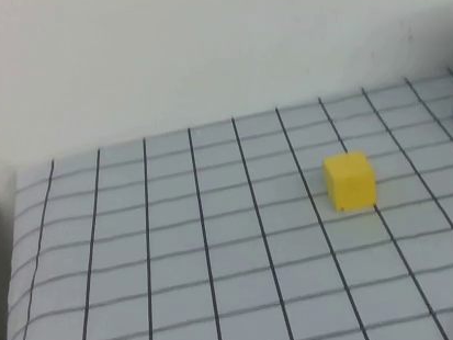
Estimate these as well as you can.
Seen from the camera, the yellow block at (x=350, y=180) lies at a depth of 534 mm.
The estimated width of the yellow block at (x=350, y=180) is 39 mm.
